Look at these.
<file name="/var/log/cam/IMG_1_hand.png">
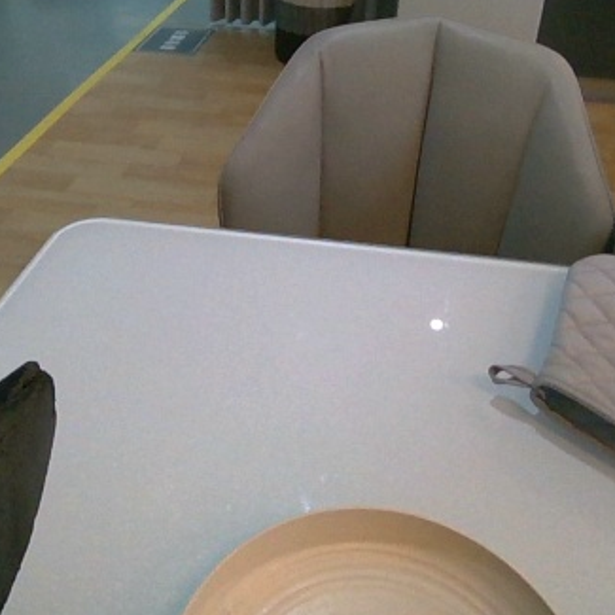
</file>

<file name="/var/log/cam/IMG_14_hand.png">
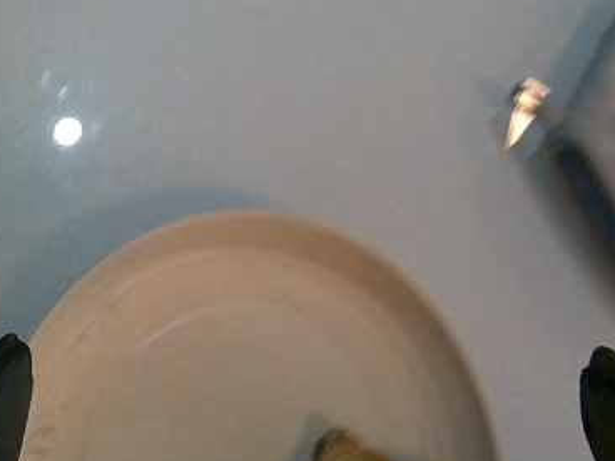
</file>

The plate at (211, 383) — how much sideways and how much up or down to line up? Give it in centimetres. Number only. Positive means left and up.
+2.2, -13.5
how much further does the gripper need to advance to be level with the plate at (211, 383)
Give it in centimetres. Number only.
13.8
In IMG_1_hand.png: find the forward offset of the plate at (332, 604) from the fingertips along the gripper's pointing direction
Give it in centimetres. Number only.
20.4
